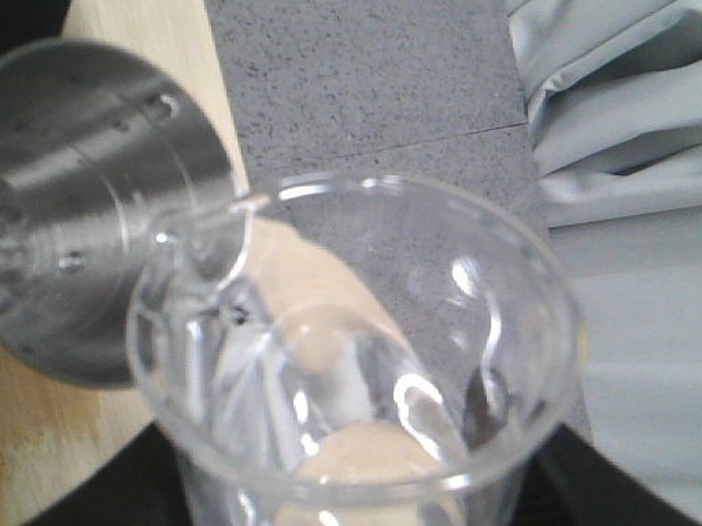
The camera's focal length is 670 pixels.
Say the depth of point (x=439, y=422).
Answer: Approx. 10.7 centimetres
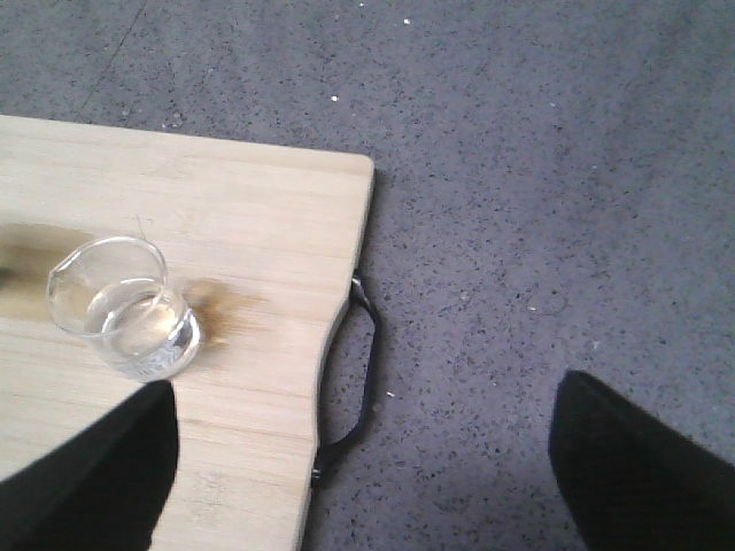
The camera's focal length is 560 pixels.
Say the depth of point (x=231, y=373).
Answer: Approx. 27.6 centimetres
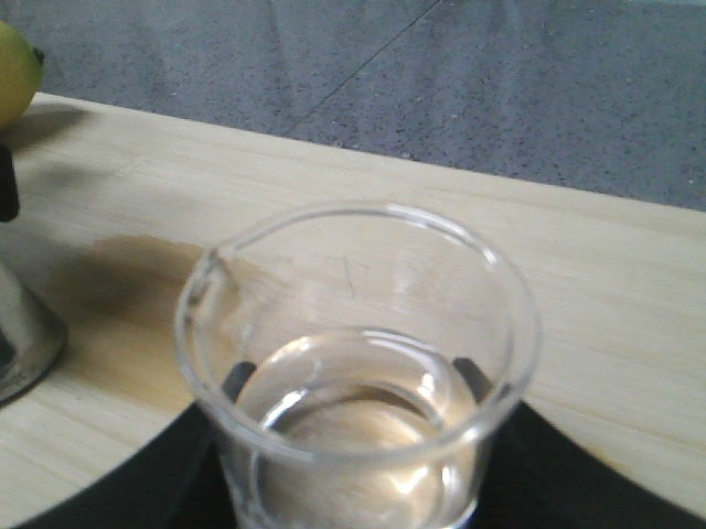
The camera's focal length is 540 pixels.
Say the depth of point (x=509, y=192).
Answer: Approx. 20.2 centimetres
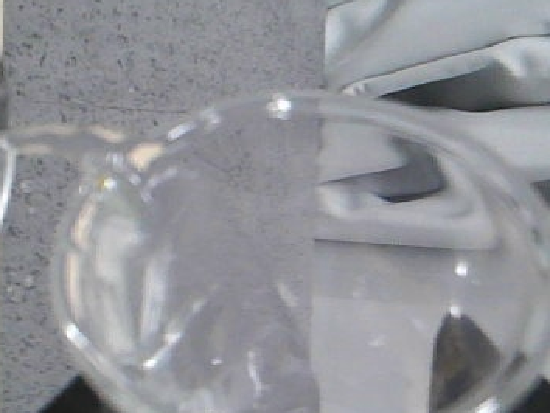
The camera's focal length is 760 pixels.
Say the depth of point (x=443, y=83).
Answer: Approx. 50.5 centimetres
